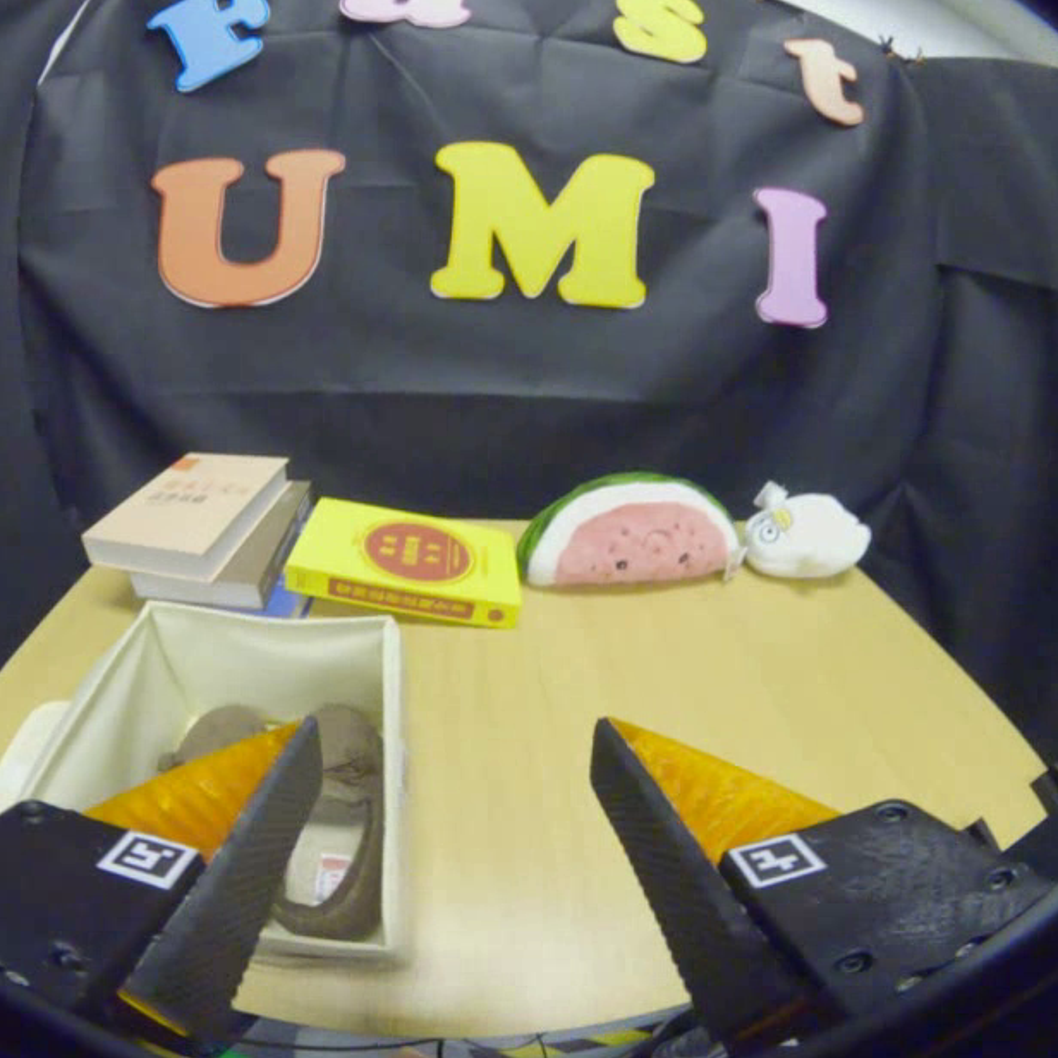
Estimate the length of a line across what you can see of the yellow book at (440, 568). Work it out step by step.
True size ≈ 26.6 cm
Opposite edges: (296, 543), (519, 583)
Size in the image = √((519 - 296)² + (583 - 543)²) = 227 px
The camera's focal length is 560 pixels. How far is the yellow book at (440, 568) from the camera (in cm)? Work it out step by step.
Distance = focal length × true size / size in the image = 560 × 26.6 / 227 = 65.6 cm
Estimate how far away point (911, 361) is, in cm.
88.8
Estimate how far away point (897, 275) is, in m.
0.818
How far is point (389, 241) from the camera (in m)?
0.801
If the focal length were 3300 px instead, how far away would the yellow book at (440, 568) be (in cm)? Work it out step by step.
Distance = focal length × true size / size in the image = 3300 × 26.6 / 227 = 386.7 cm
